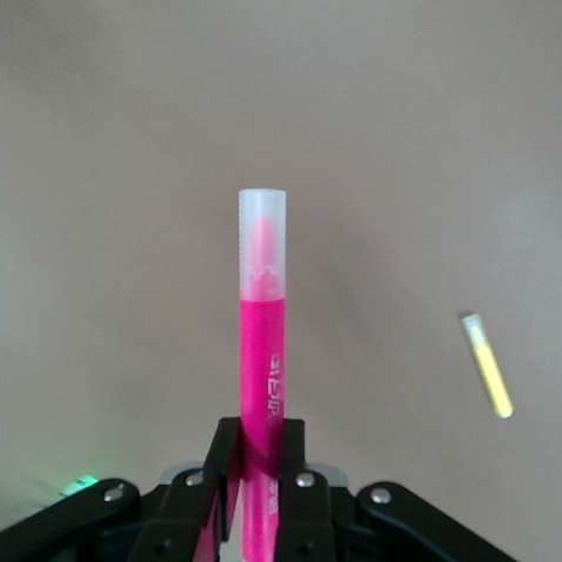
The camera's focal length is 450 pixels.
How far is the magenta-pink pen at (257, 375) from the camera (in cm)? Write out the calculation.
Physical size ~ 1.4 cm
Edge pixels: (240, 375), (285, 375)
Size in the image = 285 - 240 = 45 px
Depth = focal length * physical size / size in the image = 450 * 1.4 / 45 = 14.0 cm
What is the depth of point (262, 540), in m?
0.142
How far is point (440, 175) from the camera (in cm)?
40.4
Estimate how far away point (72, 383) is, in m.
0.522
